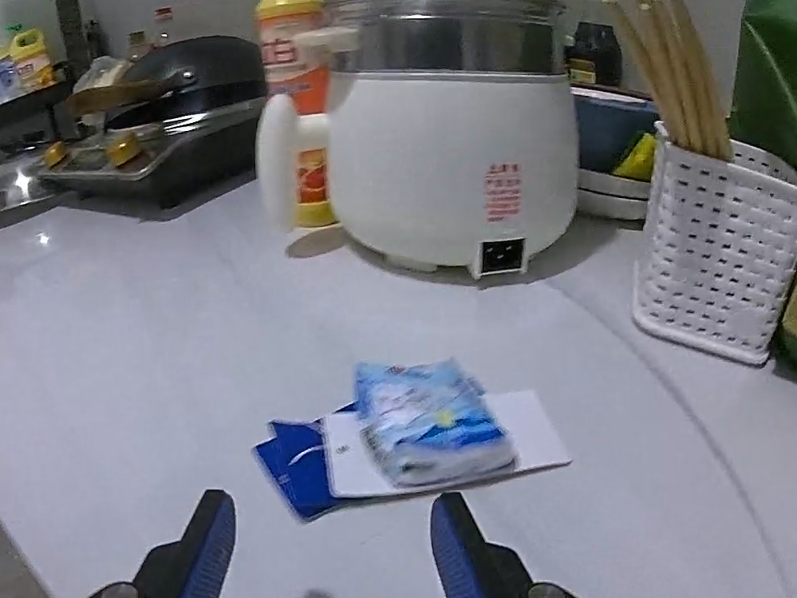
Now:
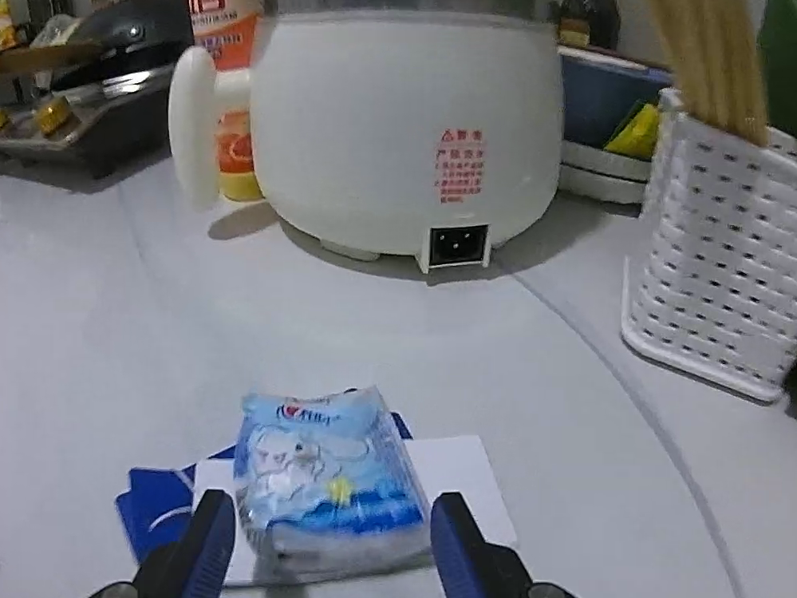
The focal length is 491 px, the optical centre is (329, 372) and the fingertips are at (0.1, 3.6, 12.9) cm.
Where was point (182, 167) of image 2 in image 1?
[271, 197]
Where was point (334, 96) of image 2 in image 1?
[403, 138]
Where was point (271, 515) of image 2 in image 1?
[395, 438]
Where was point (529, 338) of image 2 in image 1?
[562, 327]
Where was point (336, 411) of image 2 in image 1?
[430, 371]
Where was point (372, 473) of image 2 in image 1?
[465, 407]
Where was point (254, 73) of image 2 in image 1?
[332, 119]
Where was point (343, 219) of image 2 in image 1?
[408, 237]
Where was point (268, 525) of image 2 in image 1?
[394, 446]
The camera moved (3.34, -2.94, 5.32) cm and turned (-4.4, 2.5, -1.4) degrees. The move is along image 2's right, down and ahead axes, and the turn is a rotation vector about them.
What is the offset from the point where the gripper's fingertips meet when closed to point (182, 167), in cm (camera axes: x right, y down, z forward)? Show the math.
In image 1: (271, 197)
Lens distortion: too large to triangulate
Depth ≈ 26.2 cm
Right of the camera ≈ -8.7 cm
Down from the camera ≈ -12.1 cm
From the fingertips = (right, down, depth) - fingertips = (-8.7, -12.1, 26.2) - (0.1, 3.6, 12.9) = (-8.8, -15.7, 13.3) cm
Between the fingers? no
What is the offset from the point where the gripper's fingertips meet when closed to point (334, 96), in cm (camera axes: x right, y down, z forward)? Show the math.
In image 1: (403, 138)
Lens distortion: too large to triangulate
Depth ≈ 19.3 cm
Right of the camera ≈ 0.2 cm
Down from the camera ≈ -12.3 cm
From the fingertips = (right, down, depth) - fingertips = (0.2, -12.3, 19.3) - (0.1, 3.6, 12.9) = (0.1, -15.9, 6.4) cm
Between the fingers? no
